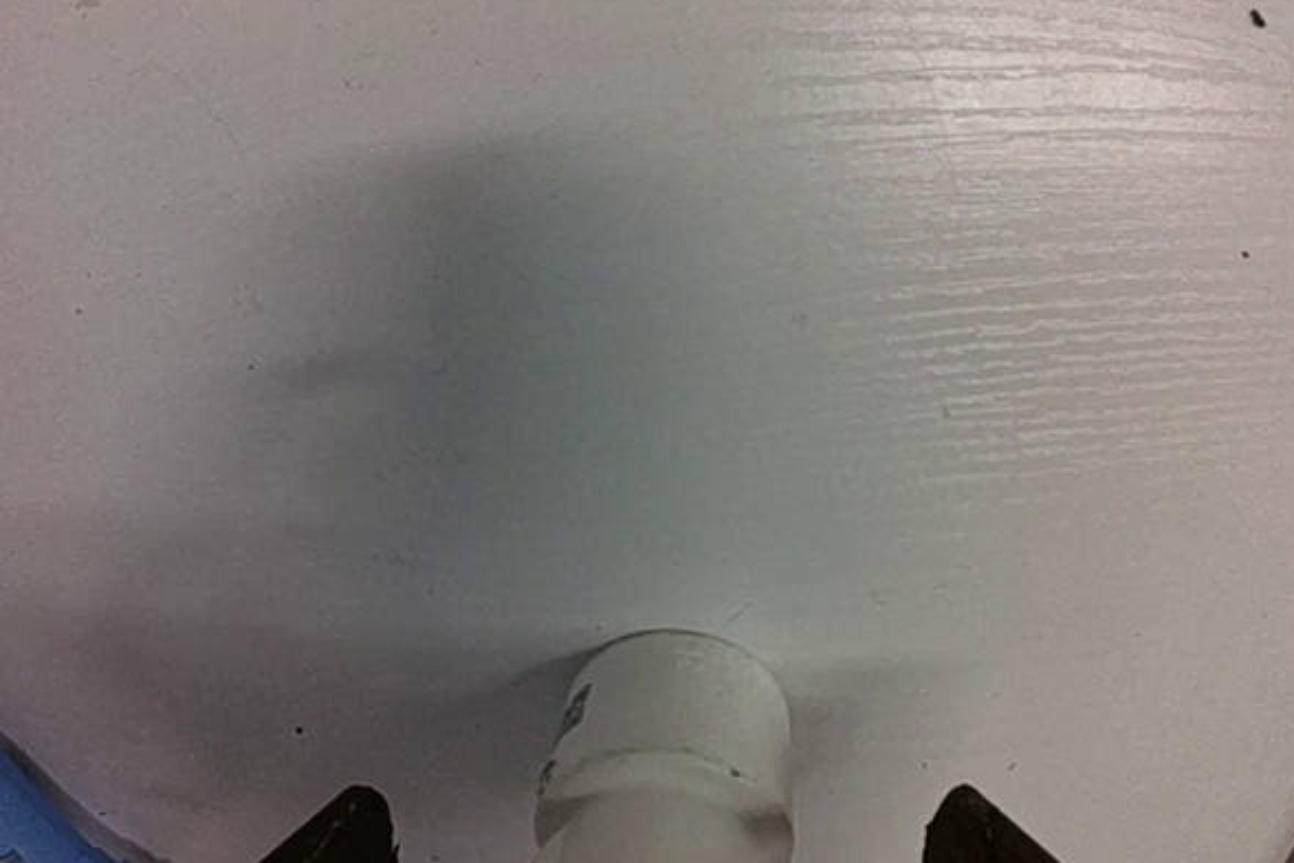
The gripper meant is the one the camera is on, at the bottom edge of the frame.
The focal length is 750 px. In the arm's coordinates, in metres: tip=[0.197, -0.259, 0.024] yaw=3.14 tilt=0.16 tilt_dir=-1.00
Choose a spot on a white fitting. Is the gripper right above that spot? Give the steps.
White fitting: pixel (665, 828)
Spot straight below the gripper: (670, 827)
Offset right in the picture ≈ 0.000 m
Offset up in the picture ≈ 0.008 m
Picture right, in the arm's axes = (cos(yaw), sin(yaw)) = (cos(3.14), sin(3.14)) = (-1.000, 0.002)
Picture up, in the arm's axes = (-sin(yaw), cos(yaw)) = (-0.002, -1.000)
Move = offset right * picture right + offset up * picture up = 0.000 * (-1.000, 0.002) + 0.008 * (-0.002, -1.000) = (0.000, -0.008) m
New position = tip + move = (0.197, -0.259) + (0.000, -0.008) = (0.197, -0.267) m
Length of the move = sqrt(0.000^2 + (-0.008)^2) = 0.008 m
Lined up (within 0.02 m)? 0.008 < 0.02, so yes
